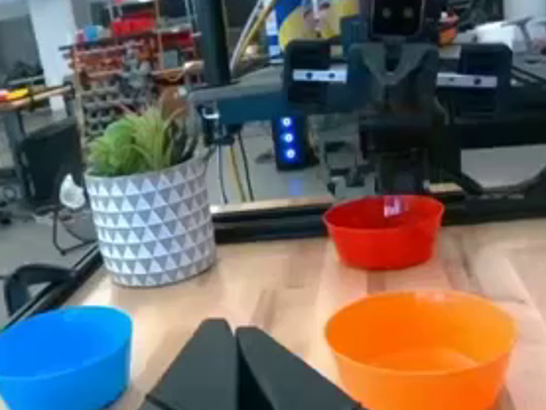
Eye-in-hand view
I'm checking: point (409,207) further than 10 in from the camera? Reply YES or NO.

YES

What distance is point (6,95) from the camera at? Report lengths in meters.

4.248

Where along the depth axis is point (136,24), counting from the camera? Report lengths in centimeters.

442.4

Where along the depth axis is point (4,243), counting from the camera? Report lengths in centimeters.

365.0

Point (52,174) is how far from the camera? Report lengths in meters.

4.159

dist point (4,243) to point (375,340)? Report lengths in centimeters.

365.1

